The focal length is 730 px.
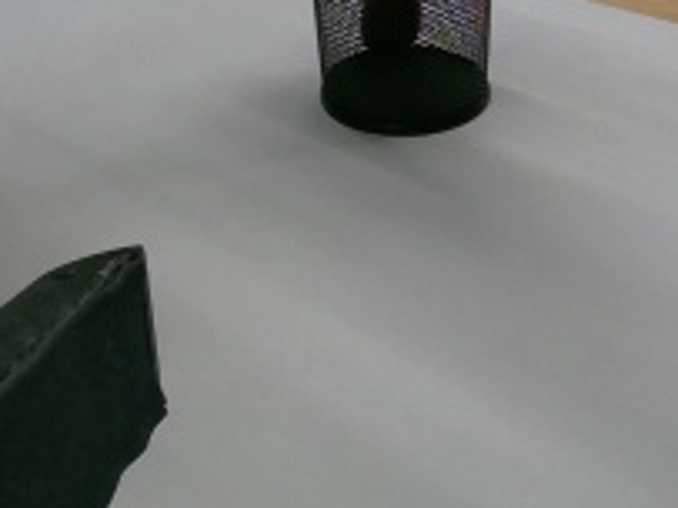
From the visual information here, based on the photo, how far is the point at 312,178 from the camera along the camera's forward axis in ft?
1.004

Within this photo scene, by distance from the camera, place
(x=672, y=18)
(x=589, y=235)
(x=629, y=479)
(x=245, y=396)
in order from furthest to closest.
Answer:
(x=672, y=18)
(x=589, y=235)
(x=245, y=396)
(x=629, y=479)

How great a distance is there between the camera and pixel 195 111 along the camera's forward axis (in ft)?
1.177

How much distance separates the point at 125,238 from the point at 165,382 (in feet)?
0.261

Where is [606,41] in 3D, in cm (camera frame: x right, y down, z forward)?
(15.0, -11.9, 39.0)

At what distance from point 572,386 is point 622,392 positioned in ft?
0.048

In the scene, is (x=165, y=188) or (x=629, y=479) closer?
(x=629, y=479)

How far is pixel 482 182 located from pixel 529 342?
90mm

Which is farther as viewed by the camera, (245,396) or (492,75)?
(492,75)

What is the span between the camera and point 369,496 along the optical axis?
7.51 inches

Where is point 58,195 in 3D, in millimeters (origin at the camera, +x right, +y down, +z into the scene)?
(-114, -24, 310)

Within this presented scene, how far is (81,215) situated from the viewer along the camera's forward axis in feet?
0.977

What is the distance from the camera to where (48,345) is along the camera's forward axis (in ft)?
0.240

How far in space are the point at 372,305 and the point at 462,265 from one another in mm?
37

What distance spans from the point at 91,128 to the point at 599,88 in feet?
0.809

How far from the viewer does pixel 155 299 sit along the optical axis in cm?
25.6

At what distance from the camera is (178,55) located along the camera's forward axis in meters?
0.410

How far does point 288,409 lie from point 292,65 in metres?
0.230

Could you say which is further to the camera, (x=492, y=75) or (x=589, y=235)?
(x=492, y=75)

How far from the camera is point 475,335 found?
231mm

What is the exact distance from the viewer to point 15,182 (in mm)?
320

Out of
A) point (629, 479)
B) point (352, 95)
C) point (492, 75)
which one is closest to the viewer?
point (629, 479)

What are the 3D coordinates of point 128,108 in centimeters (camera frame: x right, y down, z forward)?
(-10.2, -7.1, 36.5)
